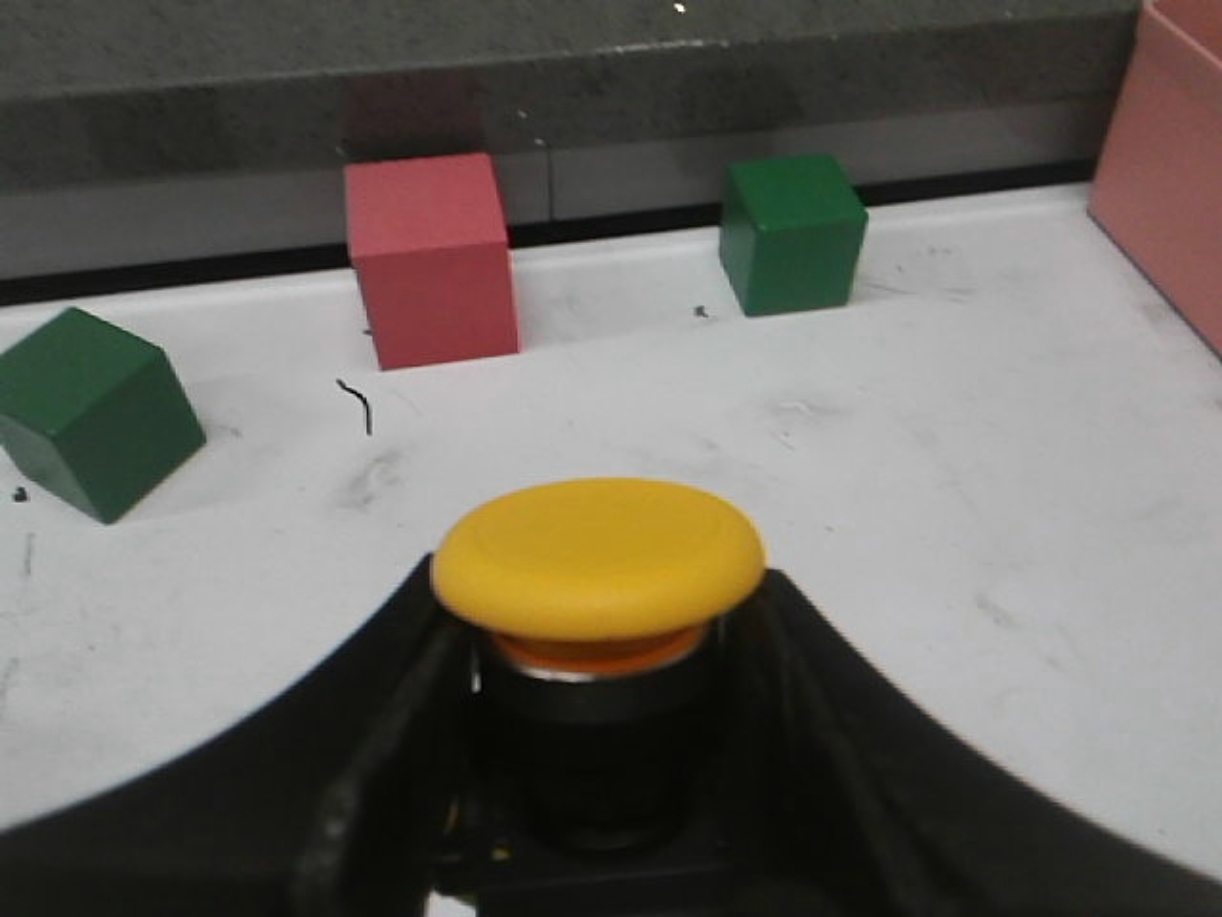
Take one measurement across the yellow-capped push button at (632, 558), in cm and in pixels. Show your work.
True size ~ 3.8 cm
Opposite edges: (432, 564), (762, 555)
Size in pixels = sqrt((762 - 432)**2 + (564 - 555)**2) = 330 px
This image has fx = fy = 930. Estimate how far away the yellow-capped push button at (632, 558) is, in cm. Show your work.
Depth = focal length * true size / size in pixels = 930 * 3.8 / 330 = 10.7 cm
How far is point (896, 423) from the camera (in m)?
0.377
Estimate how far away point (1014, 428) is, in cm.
37.6
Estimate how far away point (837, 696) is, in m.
0.087
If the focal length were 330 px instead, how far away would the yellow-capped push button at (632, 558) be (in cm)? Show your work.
Depth = focal length * true size / size in pixels = 330 * 3.8 / 330 = 3.8 cm
